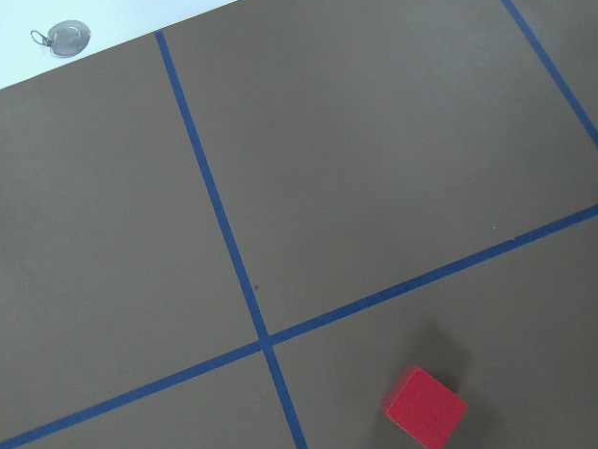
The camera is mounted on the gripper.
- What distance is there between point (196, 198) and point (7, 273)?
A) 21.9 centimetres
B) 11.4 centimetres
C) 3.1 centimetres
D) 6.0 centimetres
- A) 21.9 centimetres
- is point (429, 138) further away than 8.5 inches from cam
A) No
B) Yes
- B) Yes
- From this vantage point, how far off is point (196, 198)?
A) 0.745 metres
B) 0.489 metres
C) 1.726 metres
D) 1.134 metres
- B) 0.489 metres
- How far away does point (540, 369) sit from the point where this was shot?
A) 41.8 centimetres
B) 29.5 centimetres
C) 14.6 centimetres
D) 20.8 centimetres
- A) 41.8 centimetres
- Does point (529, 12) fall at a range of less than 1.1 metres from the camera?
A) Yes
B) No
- A) Yes
